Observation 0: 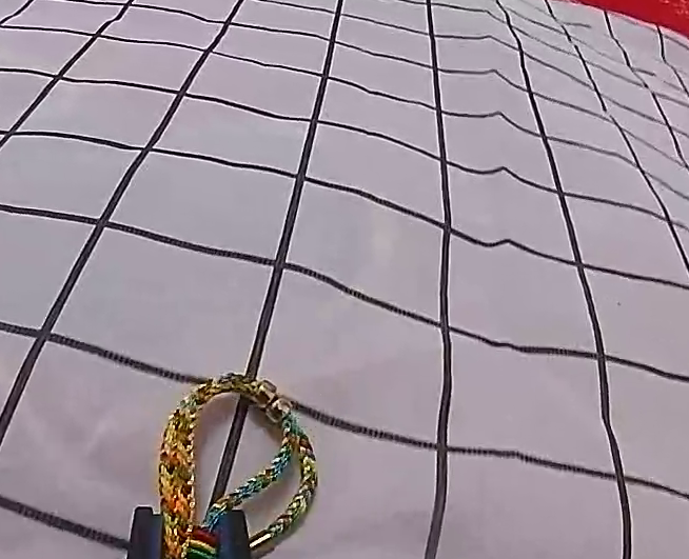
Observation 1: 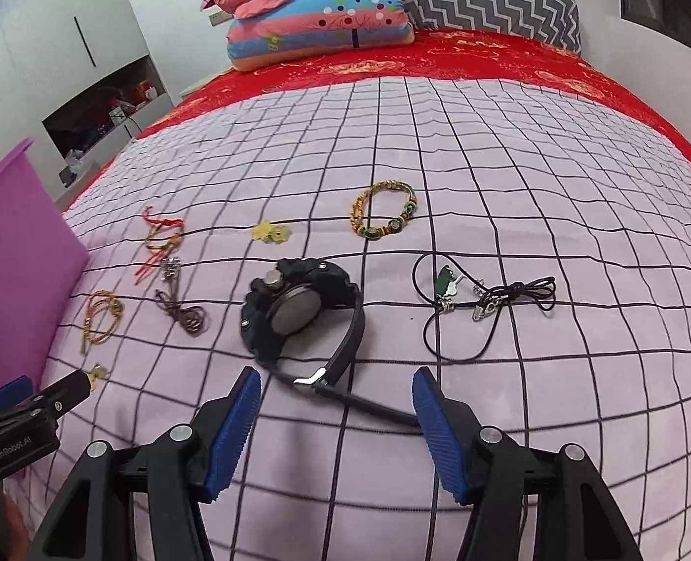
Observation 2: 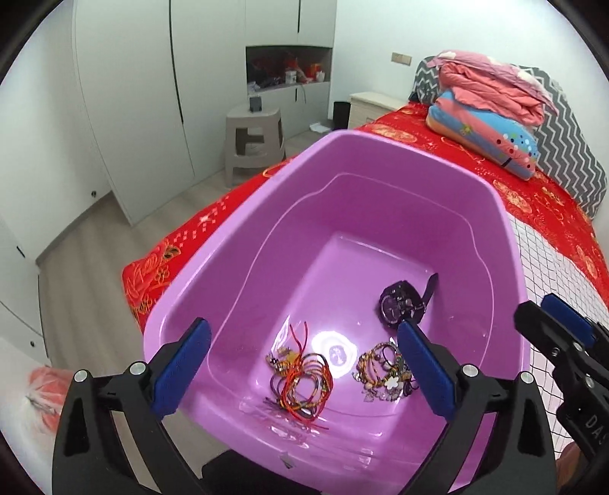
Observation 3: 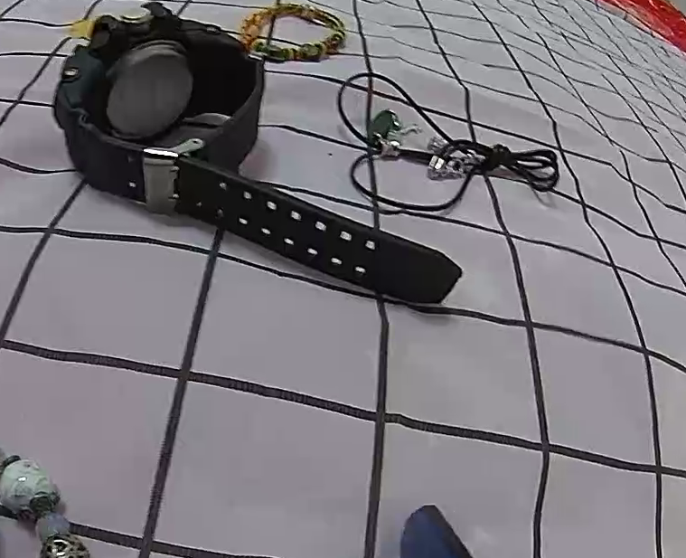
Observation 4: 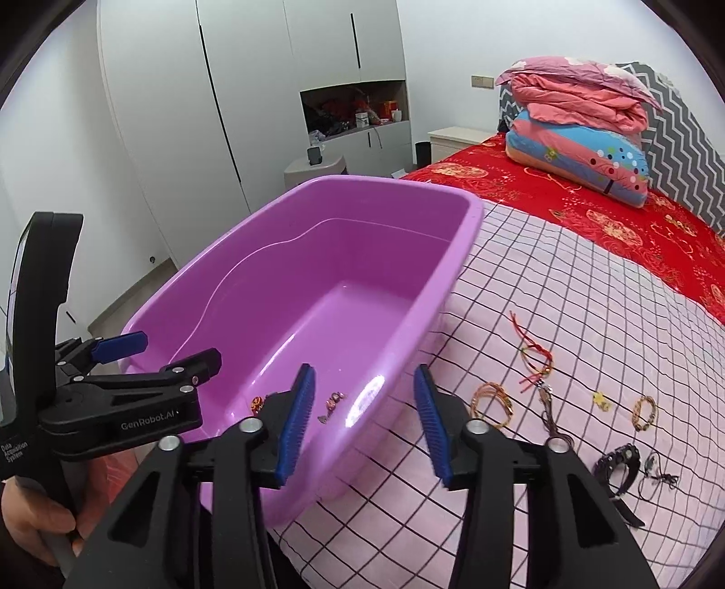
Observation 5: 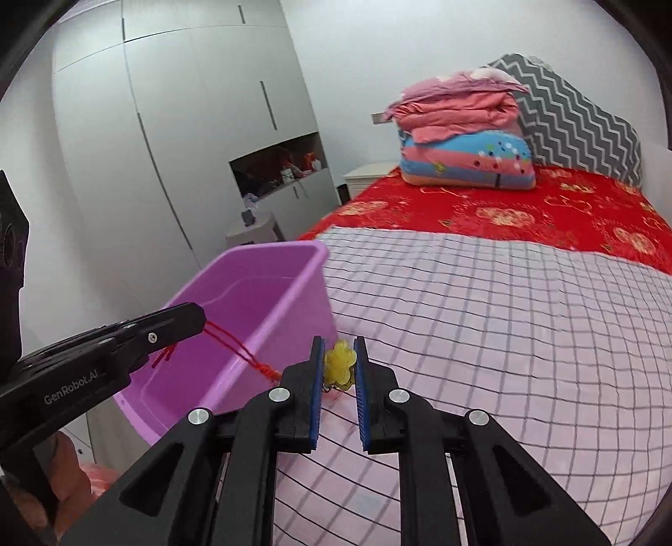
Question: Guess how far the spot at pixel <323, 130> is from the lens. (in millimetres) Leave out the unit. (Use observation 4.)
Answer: 1642

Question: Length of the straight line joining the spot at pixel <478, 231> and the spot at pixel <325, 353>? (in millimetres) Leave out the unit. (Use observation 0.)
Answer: 76

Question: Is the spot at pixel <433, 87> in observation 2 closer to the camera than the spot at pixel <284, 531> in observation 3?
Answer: No

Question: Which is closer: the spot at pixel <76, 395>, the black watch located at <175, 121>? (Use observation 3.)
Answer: spot at pixel <76, 395>

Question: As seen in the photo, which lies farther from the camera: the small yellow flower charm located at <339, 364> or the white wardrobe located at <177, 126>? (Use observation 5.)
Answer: white wardrobe

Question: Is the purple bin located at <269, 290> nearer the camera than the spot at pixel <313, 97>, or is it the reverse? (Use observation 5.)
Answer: purple bin located at <269, 290>

